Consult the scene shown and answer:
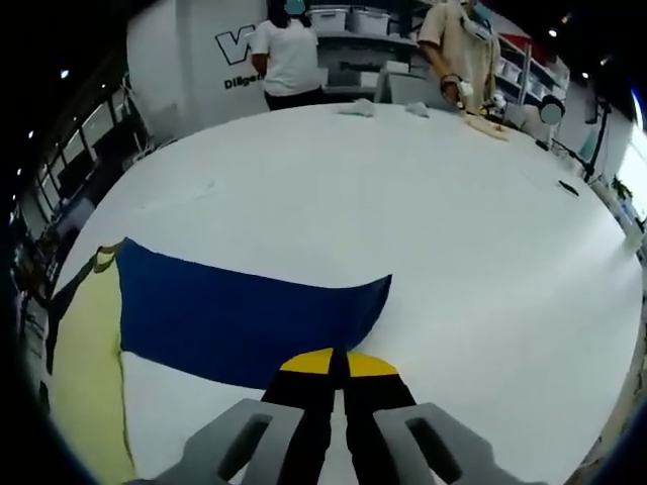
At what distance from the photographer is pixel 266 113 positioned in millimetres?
678

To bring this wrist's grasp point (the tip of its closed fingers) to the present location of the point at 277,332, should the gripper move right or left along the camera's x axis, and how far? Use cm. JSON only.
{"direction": "left", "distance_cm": 5.7}

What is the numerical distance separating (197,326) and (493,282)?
302 millimetres

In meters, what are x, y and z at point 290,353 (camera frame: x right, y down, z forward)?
(-0.033, 0.075, 0.146)

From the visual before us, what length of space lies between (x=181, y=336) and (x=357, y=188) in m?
0.28

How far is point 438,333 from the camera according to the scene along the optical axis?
6.20 inches

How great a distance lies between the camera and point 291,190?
298 mm

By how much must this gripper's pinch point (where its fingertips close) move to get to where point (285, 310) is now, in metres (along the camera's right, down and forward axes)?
(-0.053, -0.007, 0.045)

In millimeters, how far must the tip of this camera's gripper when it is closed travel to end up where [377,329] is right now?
45

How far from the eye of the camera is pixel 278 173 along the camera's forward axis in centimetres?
33.6

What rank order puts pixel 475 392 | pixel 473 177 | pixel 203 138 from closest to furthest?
pixel 475 392, pixel 473 177, pixel 203 138

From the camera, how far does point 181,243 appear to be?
0.793 feet

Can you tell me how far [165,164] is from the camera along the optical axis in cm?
47.6

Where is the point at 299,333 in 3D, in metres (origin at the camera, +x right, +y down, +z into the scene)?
(-0.027, 0.062, 0.154)

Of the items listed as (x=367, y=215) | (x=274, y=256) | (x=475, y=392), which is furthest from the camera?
(x=367, y=215)

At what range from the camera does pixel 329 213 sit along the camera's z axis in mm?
260

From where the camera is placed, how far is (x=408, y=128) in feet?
1.63

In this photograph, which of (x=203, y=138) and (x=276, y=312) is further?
(x=203, y=138)

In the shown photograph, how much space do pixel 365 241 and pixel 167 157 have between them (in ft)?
2.53

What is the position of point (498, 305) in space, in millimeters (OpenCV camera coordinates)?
(166, 53, 166)

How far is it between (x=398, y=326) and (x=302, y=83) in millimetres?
1384

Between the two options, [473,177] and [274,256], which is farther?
[473,177]

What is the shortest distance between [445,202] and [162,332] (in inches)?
15.15

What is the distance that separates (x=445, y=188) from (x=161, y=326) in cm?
41.9

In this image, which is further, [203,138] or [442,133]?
[203,138]

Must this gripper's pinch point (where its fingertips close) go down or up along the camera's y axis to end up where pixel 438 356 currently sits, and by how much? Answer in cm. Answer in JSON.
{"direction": "down", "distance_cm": 2.8}

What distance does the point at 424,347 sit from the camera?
0.15m
